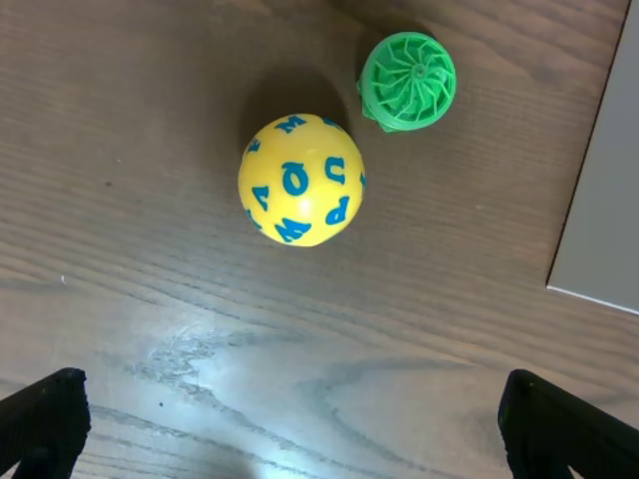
Q: What gripper opening do I need for the round green ribbed toy at (408, 80)?
a: 5.2 cm
b: 8.4 cm
A: a: 5.2 cm
